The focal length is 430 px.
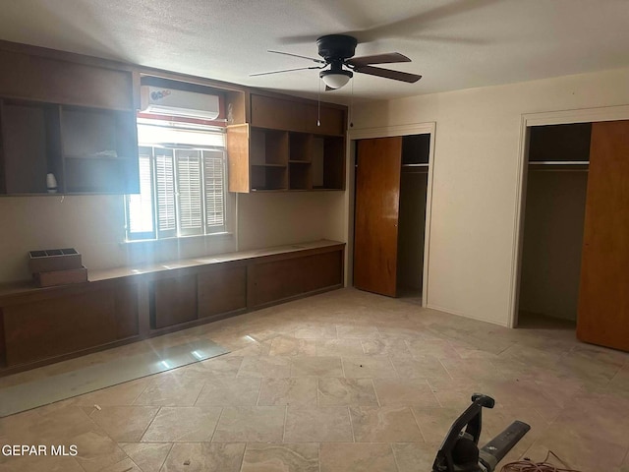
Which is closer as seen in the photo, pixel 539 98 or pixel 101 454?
pixel 101 454

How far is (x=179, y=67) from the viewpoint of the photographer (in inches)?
154

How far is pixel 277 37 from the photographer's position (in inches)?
119

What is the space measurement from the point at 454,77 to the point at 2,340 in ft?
14.9

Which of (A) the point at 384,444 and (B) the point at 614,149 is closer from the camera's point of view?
(A) the point at 384,444

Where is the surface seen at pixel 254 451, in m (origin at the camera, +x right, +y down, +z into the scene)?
(-0.35, 1.24, 2.45)

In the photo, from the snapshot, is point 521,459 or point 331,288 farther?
point 331,288

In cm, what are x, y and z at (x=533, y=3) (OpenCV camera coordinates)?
(123, -131, 240)

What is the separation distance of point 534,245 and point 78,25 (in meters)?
4.98

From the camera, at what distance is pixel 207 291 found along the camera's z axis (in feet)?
15.1

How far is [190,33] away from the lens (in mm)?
2975

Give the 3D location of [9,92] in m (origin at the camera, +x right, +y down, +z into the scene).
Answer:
(-2.32, -1.09, 3.25)

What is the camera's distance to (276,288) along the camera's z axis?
5305 mm

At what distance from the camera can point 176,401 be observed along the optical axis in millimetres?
2982

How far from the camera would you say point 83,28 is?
291cm

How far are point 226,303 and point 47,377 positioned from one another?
73.4 inches

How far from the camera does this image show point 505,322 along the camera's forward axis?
462 centimetres

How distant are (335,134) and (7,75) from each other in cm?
370

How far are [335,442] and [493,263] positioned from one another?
295 cm

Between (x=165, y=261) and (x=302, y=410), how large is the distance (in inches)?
97.4

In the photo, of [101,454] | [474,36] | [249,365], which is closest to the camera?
[101,454]

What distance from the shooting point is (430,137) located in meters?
5.07

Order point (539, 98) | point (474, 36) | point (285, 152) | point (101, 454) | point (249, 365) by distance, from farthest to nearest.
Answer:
point (285, 152)
point (539, 98)
point (249, 365)
point (474, 36)
point (101, 454)
